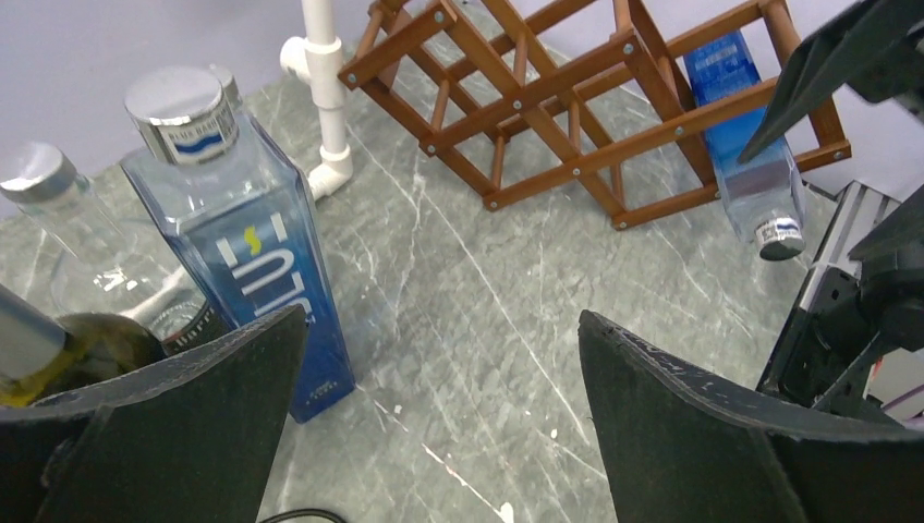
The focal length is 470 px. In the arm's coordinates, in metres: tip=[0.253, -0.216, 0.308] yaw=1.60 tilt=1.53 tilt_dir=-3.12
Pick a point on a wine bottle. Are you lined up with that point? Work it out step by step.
Wine bottle: pixel (62, 354)
Where the gripper would land, going straight down: (422, 498)
Error right in the picture ≈ -0.164 m
Error up in the picture ≈ 0.015 m
Picture right, in the arm's axes = (cos(yaw), sin(yaw)) = (cos(1.60), sin(1.60)) = (-0.029, 1.000)
Picture up, in the arm's axes = (-sin(yaw), cos(yaw)) = (-1.000, -0.029)
Move = error right * picture right + error up * picture up = -0.164 * (-0.029, 1.000) + 0.015 * (-1.000, -0.029) = (-0.010, -0.164) m
Target = tip + move = (0.253, -0.216) + (-0.010, -0.164) = (0.243, -0.380) m
Length of the move = sqrt((-0.010)^2 + (-0.164)^2) = 0.164 m
Lined up (within 0.02 m)? 0.164 >= 0.02, so no
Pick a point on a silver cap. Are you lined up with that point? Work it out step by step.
Silver cap: pixel (178, 106)
Where the gripper would land, going straight down: (422, 498)
Error right in the picture ≈ -0.100 m
Error up in the picture ≈ 0.073 m
Picture right, in the arm's axes = (cos(yaw), sin(yaw)) = (cos(1.60), sin(1.60)) = (-0.029, 1.000)
Picture up, in the arm's axes = (-sin(yaw), cos(yaw)) = (-1.000, -0.029)
Move = error right * picture right + error up * picture up = -0.100 * (-0.029, 1.000) + 0.073 * (-1.000, -0.029) = (-0.070, -0.102) m
Target = tip + move = (0.253, -0.216) + (-0.070, -0.102) = (0.183, -0.318) m
Length of the move = sqrt((-0.070)^2 + (-0.102)^2) = 0.124 m
Lined up (within 0.02 m)? 0.124 >= 0.02, so no
